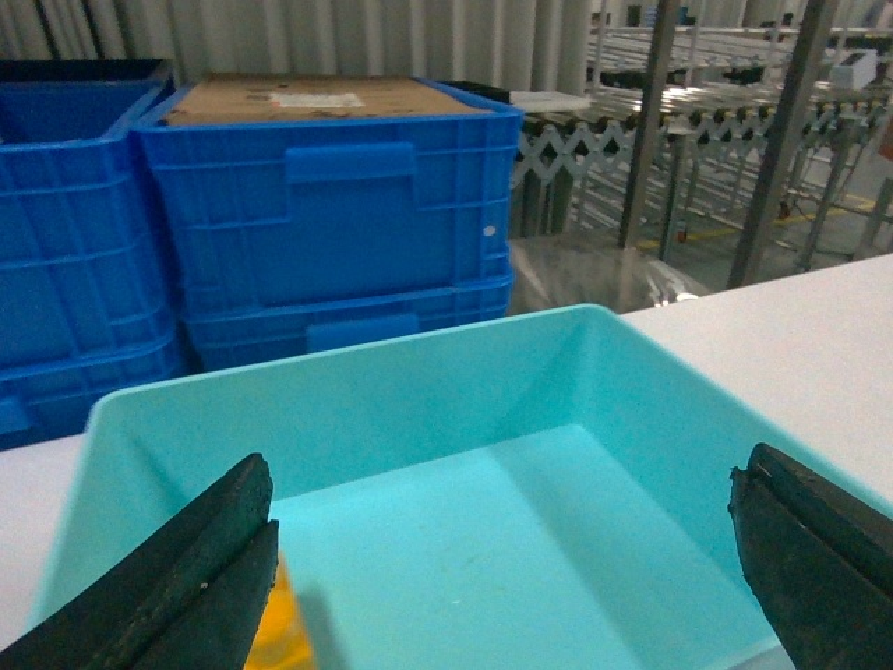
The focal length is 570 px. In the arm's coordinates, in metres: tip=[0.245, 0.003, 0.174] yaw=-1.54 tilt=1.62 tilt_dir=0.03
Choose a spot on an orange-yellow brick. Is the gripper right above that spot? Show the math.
Orange-yellow brick: at (286, 630)
Spot straight below the gripper: below the image
Error right in the image ≈ -0.078 m
Error up in the image ≈ 0.069 m
Image right, in the arm's axes = (cos(yaw), sin(yaw)) = (cos(-1.54), sin(-1.54)) = (0.031, -1.000)
Image up, in the arm's axes = (-sin(yaw), cos(yaw)) = (1.000, 0.031)
Move = error right * image right + error up * image up = -0.078 * (0.031, -1.000) + 0.069 * (1.000, 0.031) = (0.067, 0.080) m
New position = tip + move = (0.245, 0.003) + (0.067, 0.080) = (0.312, 0.083) m
Distance to move = sqrt(0.067^2 + 0.080^2) = 0.104 m
Lined up (within 0.02 m)? 0.104 >= 0.02, so no
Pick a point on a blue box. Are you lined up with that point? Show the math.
Blue box: at (349, 231)
Spot straight below the gripper: below the image
Error right in the image ≈ -0.102 m
Error up in the image ≈ 0.410 m
Image right, in the arm's axes = (cos(yaw), sin(yaw)) = (cos(-1.54), sin(-1.54)) = (0.031, -1.000)
Image up, in the arm's axes = (-sin(yaw), cos(yaw)) = (1.000, 0.031)
Move = error right * image right + error up * image up = -0.102 * (0.031, -1.000) + 0.410 * (1.000, 0.031) = (0.407, 0.115) m
New position = tip + move = (0.245, 0.003) + (0.407, 0.115) = (0.652, 0.118) m
Distance to move = sqrt(0.407^2 + 0.115^2) = 0.423 m
Lined up (within 0.02 m)? 0.423 >= 0.02, so no
